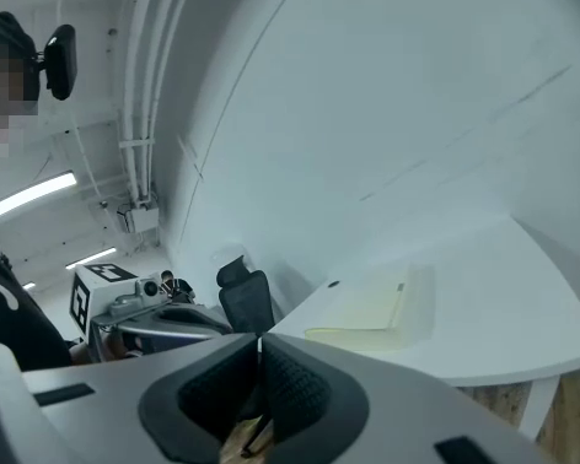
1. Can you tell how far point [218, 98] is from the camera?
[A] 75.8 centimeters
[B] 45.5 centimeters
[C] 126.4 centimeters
C
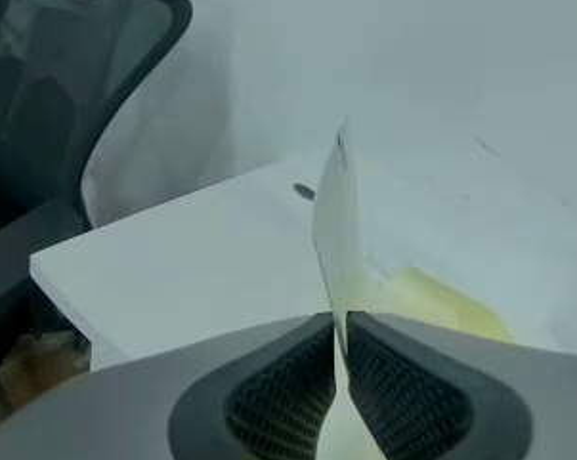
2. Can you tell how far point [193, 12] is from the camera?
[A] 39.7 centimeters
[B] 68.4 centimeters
B
